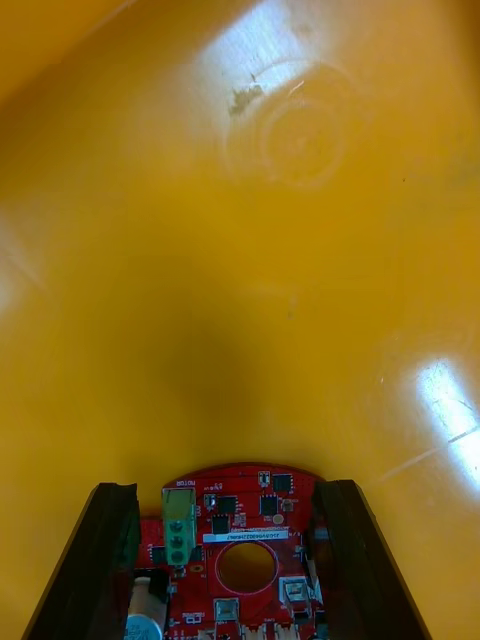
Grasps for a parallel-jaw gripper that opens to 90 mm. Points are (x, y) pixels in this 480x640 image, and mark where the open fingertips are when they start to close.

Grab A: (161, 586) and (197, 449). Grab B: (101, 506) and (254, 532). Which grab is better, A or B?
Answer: B

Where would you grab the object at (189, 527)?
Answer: [[105, 530], [254, 516]]

